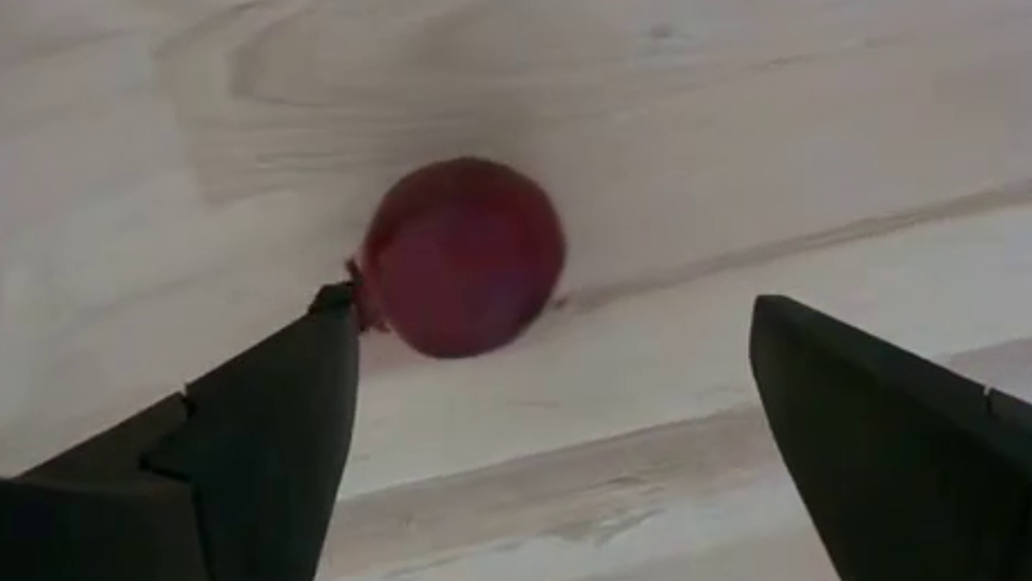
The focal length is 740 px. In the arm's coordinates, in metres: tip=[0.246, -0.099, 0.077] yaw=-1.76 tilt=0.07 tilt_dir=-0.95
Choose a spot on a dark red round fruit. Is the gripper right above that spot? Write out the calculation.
Dark red round fruit: at (459, 253)
Spot straight below the gripper: (519, 206)
Error right in the picture ≈ -0.013 m
Error up in the picture ≈ -0.007 m
Picture right, in the arm's axes = (cos(yaw), sin(yaw)) = (cos(-1.76), sin(-1.76)) = (-0.188, -0.982)
Picture up, in the arm's axes = (-sin(yaw), cos(yaw)) = (0.982, -0.188)
Move = error right × picture right + error up × picture up = -0.013 × (-0.188, -0.982) + (-0.007) × (0.982, -0.188) = (-0.004, 0.014) m
Target = tip + move = (0.246, -0.099) + (-0.004, 0.014) = (0.242, -0.085) m
Length of the move = √((-0.004)² + 0.014²) = 0.015 m
Lined up (within 0.02 m)? 0.015 < 0.02, so yes
